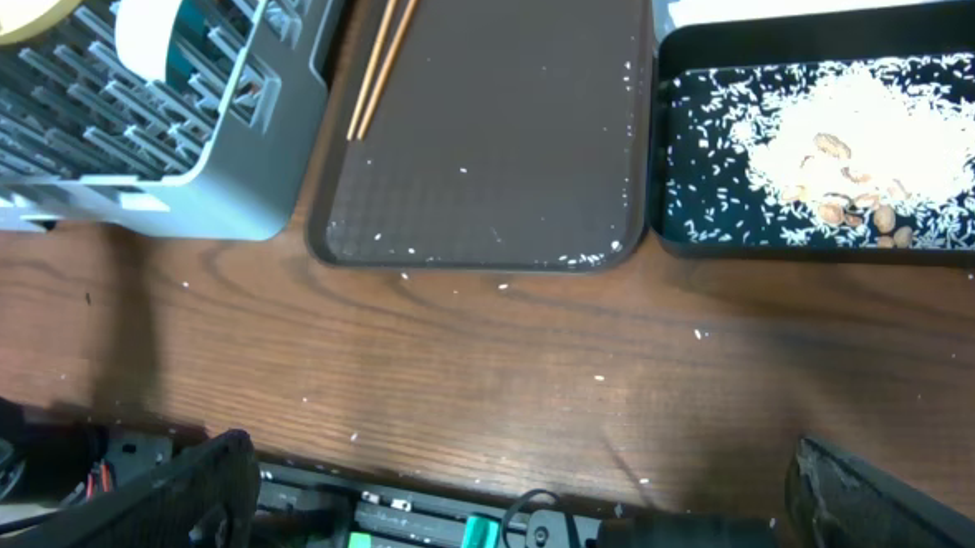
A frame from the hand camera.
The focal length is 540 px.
(1) Is the black tray at [489, 181] at a distance of less than 0.2 meters from the tips of the gripper fingers? Reply YES or NO.
Solution: NO.
